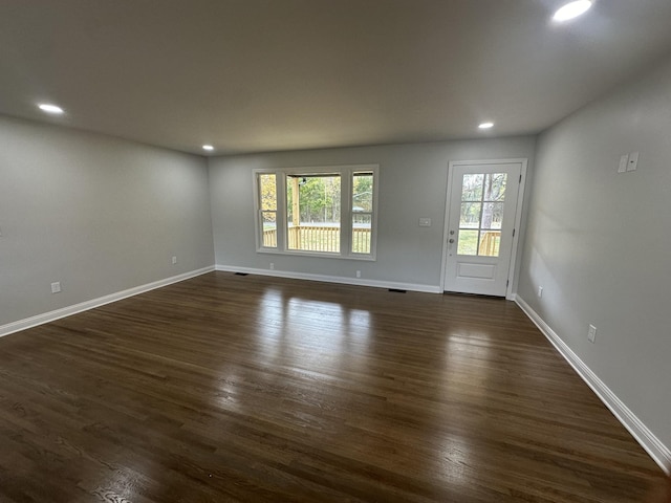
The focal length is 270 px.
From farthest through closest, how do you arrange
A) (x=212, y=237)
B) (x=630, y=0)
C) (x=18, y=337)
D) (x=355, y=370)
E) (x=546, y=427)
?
(x=212, y=237) → (x=18, y=337) → (x=355, y=370) → (x=546, y=427) → (x=630, y=0)

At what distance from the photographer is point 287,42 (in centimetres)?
162

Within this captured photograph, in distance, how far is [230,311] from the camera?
3.65 meters

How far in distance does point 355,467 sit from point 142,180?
15.8ft

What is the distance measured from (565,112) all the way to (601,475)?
3097 mm

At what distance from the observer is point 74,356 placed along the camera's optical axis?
256cm

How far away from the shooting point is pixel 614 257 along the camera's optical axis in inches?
80.3

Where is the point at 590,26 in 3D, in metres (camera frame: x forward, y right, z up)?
(1.45, 1.36, 1.20)

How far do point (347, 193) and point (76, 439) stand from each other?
415cm

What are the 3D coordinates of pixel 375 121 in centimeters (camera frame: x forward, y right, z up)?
(313, 46, 150)

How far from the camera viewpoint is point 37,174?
10.3ft

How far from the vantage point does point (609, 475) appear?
1.45 meters

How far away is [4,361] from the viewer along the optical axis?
247 cm

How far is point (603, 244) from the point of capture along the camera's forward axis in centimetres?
218

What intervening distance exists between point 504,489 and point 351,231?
12.6 feet

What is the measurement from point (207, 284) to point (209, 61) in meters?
3.86

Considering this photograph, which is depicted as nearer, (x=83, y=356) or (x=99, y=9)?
(x=99, y=9)

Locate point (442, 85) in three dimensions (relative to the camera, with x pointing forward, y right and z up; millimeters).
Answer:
(2188, 862, 1333)

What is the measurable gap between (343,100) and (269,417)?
8.69 ft

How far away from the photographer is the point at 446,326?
326 centimetres

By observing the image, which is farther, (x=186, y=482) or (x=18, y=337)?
(x=18, y=337)

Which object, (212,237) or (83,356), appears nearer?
(83,356)

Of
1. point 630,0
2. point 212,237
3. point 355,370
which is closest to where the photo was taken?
point 630,0
